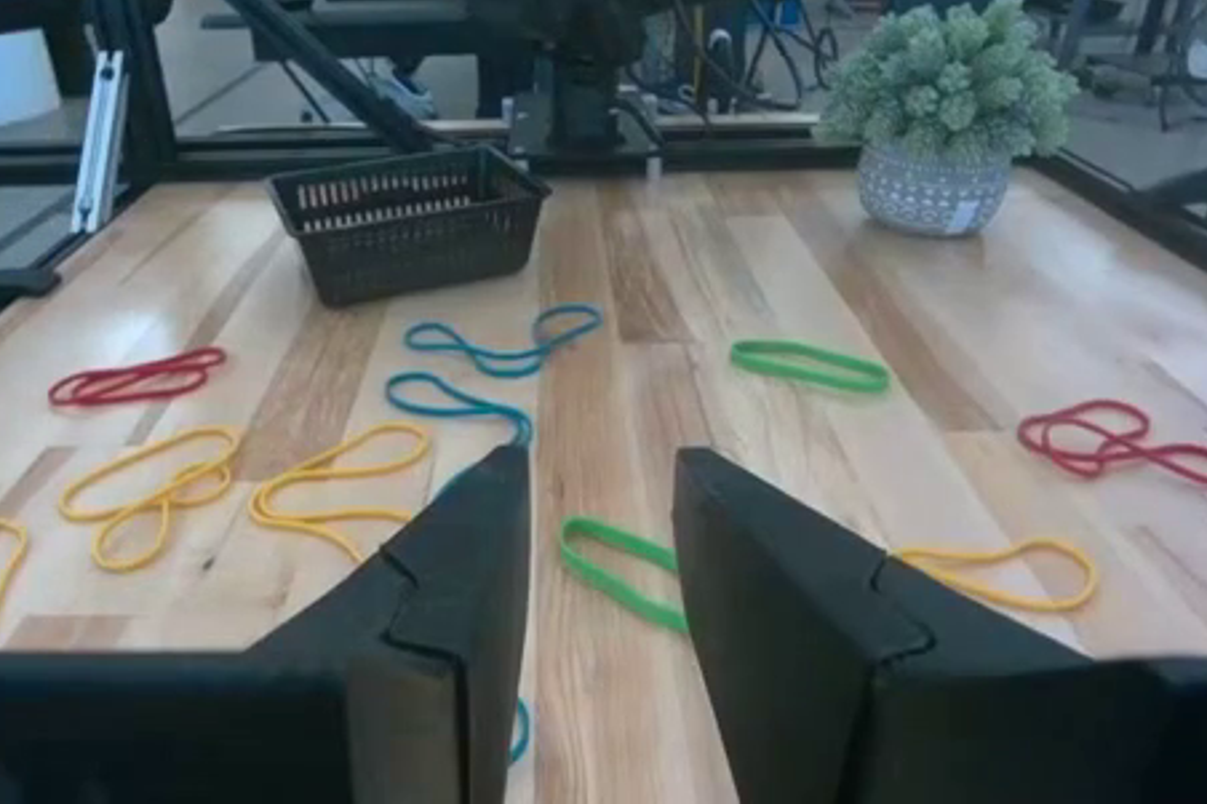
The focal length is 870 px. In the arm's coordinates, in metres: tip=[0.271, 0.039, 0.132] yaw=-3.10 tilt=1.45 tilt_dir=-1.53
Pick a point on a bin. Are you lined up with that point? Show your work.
Bin: pixel (409, 223)
Spot straight below the gripper: below the image
Offset right in the image ≈ -0.075 m
Offset up in the image ≈ 0.376 m
Image right, in the arm's axes = (cos(yaw), sin(yaw)) = (cos(-3.10), sin(-3.10)) = (-0.999, -0.042)
Image up, in the arm's axes = (-sin(yaw), cos(yaw)) = (0.042, -0.999)
Move = offset right × image right + offset up × image up = -0.075 × (-0.999, -0.042) + 0.376 × (0.042, -0.999) = (0.091, -0.372) m
New position = tip + move = (0.271, 0.039) + (0.091, -0.372) = (0.362, -0.333) m
Length of the move = √(0.091² + (-0.372)²) = 0.383 m
Lined up (within 0.02 m)? 0.383 ≥ 0.02, so no
